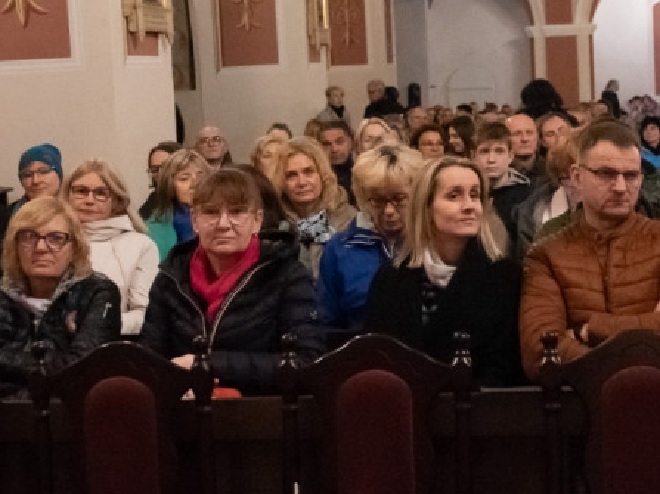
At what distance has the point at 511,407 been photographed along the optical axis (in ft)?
8.81

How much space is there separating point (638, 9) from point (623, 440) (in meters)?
19.3

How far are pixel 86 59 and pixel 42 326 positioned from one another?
293 cm

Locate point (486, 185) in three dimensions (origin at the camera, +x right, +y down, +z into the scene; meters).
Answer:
(0.41, -0.16, 3.32)

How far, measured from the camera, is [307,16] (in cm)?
1067

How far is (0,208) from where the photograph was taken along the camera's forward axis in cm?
619

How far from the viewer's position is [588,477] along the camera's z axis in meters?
2.62

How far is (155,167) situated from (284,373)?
130 inches

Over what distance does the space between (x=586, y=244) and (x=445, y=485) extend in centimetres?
71

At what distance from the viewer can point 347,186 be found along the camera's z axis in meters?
6.48

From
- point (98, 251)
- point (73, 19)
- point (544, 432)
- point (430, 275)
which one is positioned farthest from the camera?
point (73, 19)

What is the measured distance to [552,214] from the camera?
15.5 ft

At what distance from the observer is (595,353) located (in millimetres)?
2585

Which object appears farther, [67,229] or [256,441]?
[67,229]

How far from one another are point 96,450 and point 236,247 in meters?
0.74

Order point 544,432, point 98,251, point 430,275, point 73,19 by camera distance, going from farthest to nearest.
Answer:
1. point 73,19
2. point 98,251
3. point 430,275
4. point 544,432

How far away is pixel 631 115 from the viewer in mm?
17601

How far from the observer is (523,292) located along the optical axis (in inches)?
121

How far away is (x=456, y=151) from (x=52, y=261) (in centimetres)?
267

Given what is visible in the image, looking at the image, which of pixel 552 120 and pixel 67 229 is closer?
pixel 67 229

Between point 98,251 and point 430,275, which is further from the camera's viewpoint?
point 98,251

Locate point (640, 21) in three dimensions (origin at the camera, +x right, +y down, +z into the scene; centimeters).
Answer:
(513, -375, 2081)

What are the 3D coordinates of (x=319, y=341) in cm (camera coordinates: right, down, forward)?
(-2, 24, 322)
